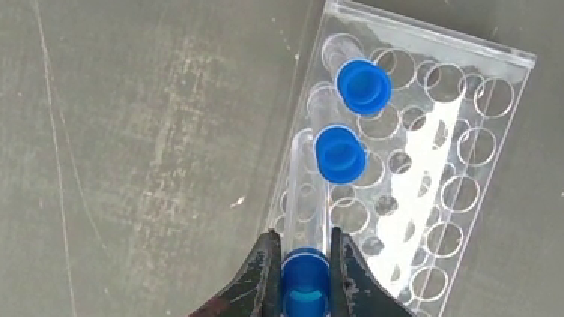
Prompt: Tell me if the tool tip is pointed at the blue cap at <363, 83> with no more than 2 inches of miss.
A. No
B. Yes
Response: B

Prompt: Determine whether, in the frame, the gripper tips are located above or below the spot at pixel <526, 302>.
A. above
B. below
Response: A

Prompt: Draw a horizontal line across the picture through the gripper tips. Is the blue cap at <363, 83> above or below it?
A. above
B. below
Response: A

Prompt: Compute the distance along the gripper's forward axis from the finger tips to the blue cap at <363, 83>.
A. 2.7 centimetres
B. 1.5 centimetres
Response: A

